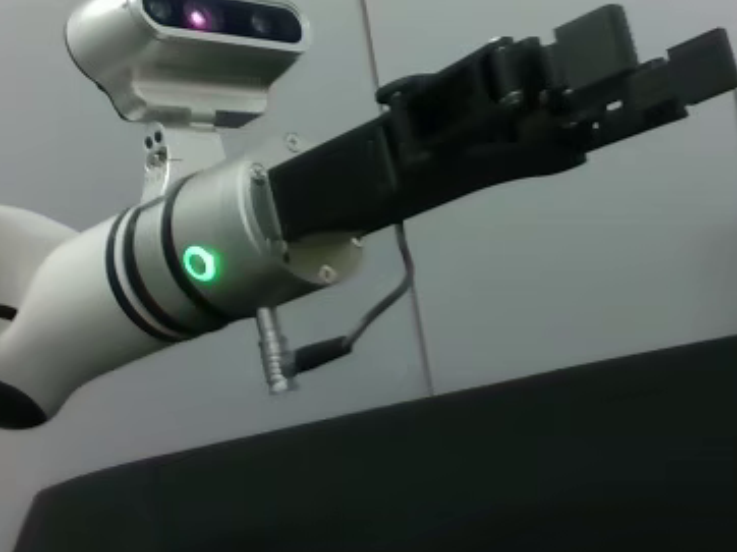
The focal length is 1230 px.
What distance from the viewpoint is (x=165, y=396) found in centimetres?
76.4

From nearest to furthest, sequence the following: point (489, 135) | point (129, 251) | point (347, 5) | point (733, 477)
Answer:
1. point (489, 135)
2. point (129, 251)
3. point (733, 477)
4. point (347, 5)

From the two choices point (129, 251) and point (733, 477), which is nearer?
point (129, 251)

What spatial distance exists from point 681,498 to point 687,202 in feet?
0.794

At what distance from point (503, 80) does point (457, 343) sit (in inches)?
17.05

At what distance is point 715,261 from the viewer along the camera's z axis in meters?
0.780

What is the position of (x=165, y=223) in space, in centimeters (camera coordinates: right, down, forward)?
(-7.0, -1.8, 42.8)

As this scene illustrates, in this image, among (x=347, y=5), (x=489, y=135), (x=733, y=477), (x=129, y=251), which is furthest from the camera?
(x=347, y=5)

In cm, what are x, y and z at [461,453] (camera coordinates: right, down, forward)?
(5.1, 9.7, 68.3)

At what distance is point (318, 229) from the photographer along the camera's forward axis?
40.3cm

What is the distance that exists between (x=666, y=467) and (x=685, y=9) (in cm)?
28.4

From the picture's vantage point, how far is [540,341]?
779mm

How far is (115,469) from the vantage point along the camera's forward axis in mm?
764

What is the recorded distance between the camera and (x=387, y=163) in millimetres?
379

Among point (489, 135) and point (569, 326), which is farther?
point (569, 326)

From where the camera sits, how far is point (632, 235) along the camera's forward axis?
30.26 inches

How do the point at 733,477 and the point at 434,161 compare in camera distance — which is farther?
the point at 733,477

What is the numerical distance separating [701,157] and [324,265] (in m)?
0.412

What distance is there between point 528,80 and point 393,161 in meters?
0.050

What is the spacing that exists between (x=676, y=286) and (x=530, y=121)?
45.1 centimetres

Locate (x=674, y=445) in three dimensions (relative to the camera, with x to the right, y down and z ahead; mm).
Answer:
(159, 88, 640)

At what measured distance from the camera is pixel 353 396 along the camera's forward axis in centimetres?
77.8

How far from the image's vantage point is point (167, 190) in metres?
0.441
